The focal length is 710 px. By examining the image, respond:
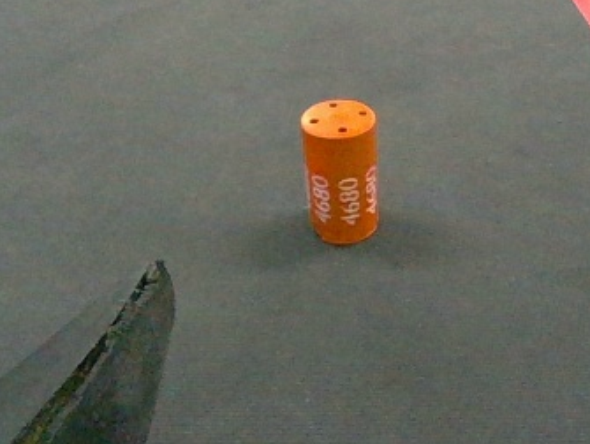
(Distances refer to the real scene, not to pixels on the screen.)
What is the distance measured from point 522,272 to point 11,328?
0.286 metres

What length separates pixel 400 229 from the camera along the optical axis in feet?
1.457

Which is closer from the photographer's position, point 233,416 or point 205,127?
point 233,416

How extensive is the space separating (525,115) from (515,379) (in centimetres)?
28.1

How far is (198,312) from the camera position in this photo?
1.314ft

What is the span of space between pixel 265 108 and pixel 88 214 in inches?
7.08

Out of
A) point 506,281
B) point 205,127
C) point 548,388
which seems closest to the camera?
point 548,388

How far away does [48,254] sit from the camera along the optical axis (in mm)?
455

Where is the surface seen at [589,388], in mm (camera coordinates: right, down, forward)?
(143, 81, 336)

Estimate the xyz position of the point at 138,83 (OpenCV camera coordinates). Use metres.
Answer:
(-0.142, -0.128, 0.653)

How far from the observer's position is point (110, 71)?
0.679 meters

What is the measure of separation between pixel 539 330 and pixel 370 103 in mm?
280

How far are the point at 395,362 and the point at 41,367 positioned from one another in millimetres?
294

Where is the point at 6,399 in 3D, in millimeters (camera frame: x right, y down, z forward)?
(-30, 18, 77)

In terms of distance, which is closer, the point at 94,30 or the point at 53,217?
the point at 53,217

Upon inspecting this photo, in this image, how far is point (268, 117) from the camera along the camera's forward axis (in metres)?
0.583

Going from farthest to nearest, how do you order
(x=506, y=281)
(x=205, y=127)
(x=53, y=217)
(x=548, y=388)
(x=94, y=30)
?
(x=94, y=30), (x=205, y=127), (x=53, y=217), (x=506, y=281), (x=548, y=388)

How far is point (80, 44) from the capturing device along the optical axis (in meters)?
0.739

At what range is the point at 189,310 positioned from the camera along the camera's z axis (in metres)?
0.402

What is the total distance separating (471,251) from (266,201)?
0.142m

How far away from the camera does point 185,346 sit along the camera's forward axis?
0.380 m

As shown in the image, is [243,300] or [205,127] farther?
[205,127]

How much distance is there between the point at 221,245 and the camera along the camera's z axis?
44.6 centimetres
